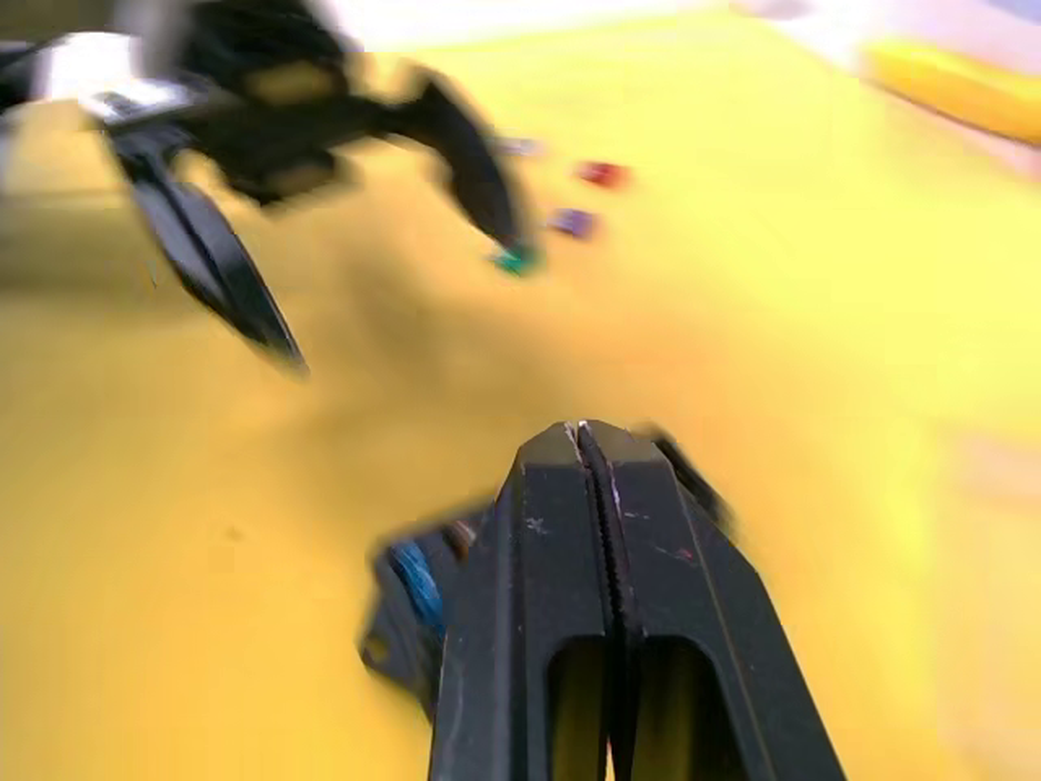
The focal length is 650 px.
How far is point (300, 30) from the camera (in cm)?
18.5
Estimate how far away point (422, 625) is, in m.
0.148
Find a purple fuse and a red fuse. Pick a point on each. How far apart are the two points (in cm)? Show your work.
Purple fuse: at (576, 223), depth ≈ 30.2 cm
Red fuse: at (605, 174), depth ≈ 33.7 cm
Offset across the image ≈ 4.0 cm
Depth offset = 33.7 − 30.2 = 3.5 cm
Total distance = √(offset across the image² + depth offset²) = √(4.0² + 3.5²) = 5.3 cm
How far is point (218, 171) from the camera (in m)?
0.205
